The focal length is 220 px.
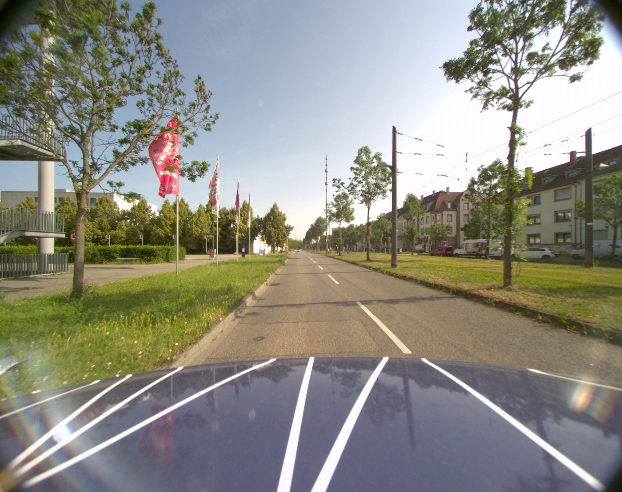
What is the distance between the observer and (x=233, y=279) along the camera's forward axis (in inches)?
390

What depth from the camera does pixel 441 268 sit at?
14660mm

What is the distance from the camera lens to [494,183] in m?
18.9

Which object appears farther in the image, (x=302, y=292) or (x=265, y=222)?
(x=265, y=222)

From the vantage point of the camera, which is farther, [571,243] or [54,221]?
[571,243]

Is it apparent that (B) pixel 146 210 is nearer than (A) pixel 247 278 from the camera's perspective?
No

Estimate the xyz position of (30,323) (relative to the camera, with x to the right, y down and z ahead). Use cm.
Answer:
(-543, 144, 421)

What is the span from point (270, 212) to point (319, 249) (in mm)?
16930

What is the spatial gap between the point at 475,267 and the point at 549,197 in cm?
3204

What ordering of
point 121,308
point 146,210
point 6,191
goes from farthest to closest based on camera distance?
point 6,191, point 146,210, point 121,308

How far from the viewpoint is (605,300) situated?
5697 mm

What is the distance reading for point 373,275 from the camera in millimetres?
12334

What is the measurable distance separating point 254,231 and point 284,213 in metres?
8.20

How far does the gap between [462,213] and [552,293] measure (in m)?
64.9

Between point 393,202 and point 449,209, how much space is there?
193ft

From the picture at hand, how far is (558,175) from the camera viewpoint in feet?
113

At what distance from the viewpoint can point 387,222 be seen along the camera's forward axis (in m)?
44.0

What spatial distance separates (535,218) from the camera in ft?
119

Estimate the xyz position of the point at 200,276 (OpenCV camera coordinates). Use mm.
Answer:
(-5133, 1284, 9995)

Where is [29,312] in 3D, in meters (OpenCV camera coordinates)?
(-6.02, 1.35, 4.66)

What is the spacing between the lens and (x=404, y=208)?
33207 millimetres

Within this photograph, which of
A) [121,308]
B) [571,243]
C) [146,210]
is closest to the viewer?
[121,308]

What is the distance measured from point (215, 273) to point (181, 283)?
8.04 feet
